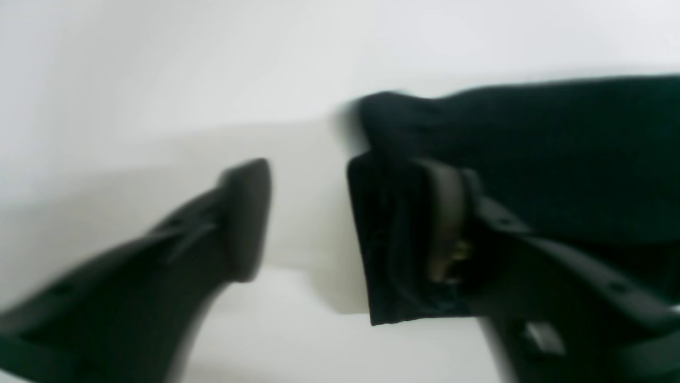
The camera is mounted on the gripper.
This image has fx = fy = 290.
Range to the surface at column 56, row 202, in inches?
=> It's roughly 7.7 inches from the lens.
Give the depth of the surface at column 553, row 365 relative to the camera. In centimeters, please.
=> Roughly 6.2 centimeters from the viewpoint.
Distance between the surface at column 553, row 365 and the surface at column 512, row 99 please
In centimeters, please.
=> I'd say 12.8 centimeters.
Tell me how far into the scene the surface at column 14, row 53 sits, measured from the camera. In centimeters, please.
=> The camera is 18.4 centimeters from the surface at column 14, row 53.
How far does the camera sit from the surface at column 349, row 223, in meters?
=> It's about 0.170 meters away.
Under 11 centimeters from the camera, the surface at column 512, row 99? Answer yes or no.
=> no
